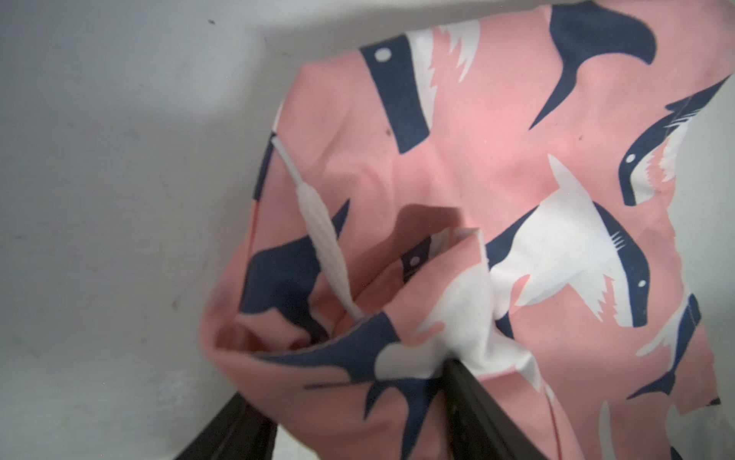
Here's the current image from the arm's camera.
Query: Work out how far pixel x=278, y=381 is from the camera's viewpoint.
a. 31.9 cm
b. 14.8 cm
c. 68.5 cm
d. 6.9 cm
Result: d
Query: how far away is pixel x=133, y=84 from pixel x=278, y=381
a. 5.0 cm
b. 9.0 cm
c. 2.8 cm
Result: b
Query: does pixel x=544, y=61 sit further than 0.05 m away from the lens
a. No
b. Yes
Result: b
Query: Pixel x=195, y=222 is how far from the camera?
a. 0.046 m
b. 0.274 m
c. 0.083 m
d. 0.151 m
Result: c
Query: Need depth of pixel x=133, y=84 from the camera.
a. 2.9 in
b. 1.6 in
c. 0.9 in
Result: a
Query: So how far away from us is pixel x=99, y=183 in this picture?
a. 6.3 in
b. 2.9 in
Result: b
